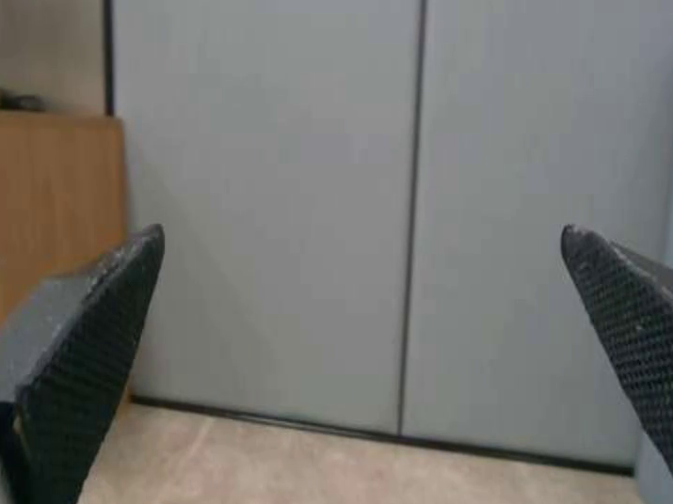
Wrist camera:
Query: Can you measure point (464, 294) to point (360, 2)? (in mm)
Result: About 418 mm, straight-line.
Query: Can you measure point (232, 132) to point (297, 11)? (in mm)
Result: About 196 mm, straight-line.
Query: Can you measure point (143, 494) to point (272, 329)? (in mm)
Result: About 296 mm, straight-line.
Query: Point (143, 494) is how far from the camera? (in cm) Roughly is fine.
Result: That's 73 cm.
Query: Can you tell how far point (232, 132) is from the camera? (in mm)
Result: Close to 813 mm.
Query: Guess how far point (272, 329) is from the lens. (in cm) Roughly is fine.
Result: Close to 87 cm.
